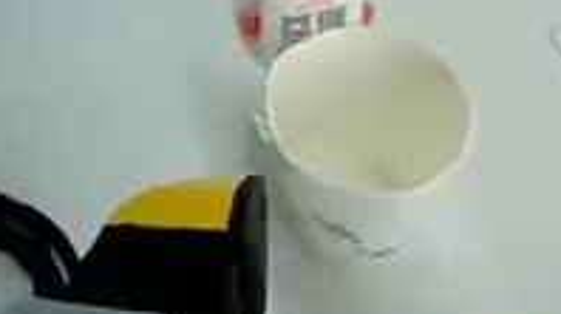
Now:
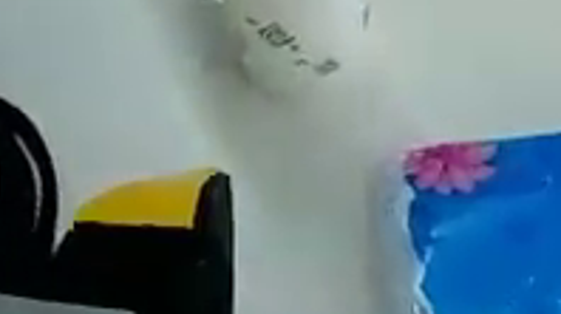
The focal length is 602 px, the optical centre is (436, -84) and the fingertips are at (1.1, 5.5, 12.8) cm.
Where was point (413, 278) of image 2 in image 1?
out of view
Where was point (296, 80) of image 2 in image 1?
[351, 258]
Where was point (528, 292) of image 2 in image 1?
out of view
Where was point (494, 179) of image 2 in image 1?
out of view
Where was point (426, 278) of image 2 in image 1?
out of view
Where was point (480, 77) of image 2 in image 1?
[532, 266]
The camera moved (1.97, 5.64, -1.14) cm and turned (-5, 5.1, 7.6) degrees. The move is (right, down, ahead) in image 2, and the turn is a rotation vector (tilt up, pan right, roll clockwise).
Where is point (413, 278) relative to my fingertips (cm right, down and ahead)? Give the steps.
Same point in image 1: out of view, so can't triangulate
Depth ≈ 16.5 cm
Right of the camera ≈ -0.7 cm
Down from the camera ≈ 11.4 cm
Offset = (right, down, depth) - fingertips = (-0.7, 11.4, 16.5) - (1.1, 5.5, 12.8) = (-1.8, 5.9, 3.7) cm
Between the fingers? no
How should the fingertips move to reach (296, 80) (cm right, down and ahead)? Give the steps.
Same point in image 1: (351, 258)
Lens distortion: too large to triangulate
Depth ≈ 23.3 cm
Right of the camera ≈ -5.7 cm
Down from the camera ≈ 6.7 cm
Offset = (right, down, depth) - fingertips = (-5.7, 6.7, 23.3) - (1.1, 5.5, 12.8) = (-6.8, 1.2, 10.5) cm
Between the fingers? no
